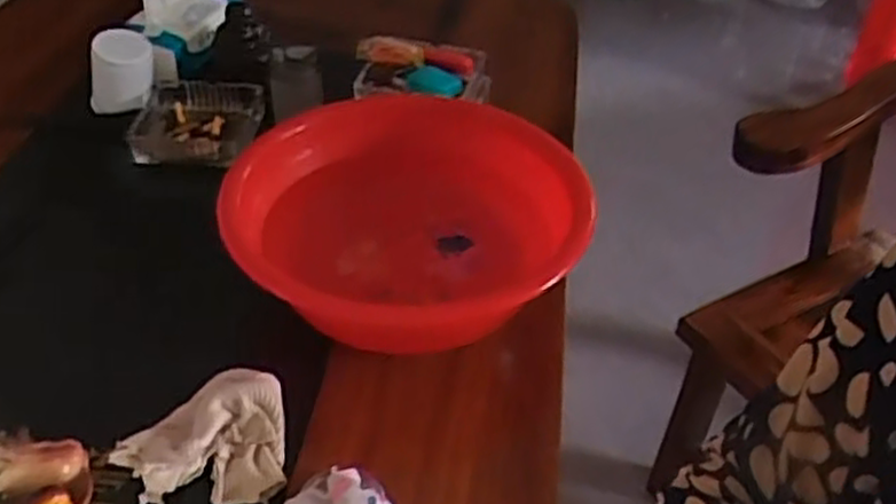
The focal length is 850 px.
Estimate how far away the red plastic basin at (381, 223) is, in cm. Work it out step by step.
Endpoints: (217, 223), (596, 223)
True span ≈ 33.1 cm
Apparent span = 596 - 217 = 379 px
Distance = focal length * true span / apparent span = 850 * 33.1 / 379 = 74.2 cm
